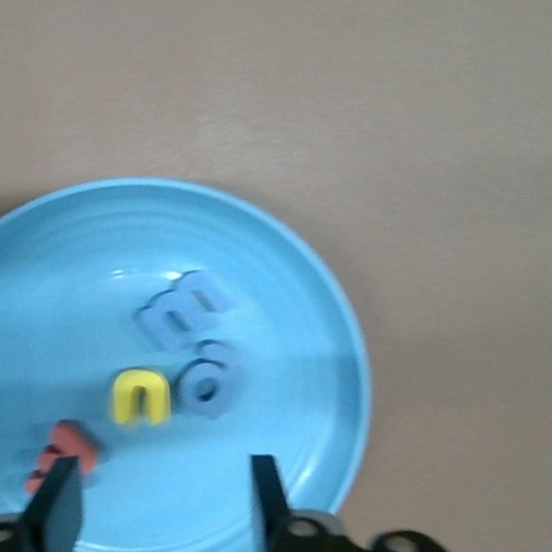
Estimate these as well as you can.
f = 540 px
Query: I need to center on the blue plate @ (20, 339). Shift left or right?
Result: Left.
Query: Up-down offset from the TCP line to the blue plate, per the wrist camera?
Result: 2.6cm up.
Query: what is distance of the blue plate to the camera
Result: 23.6cm.
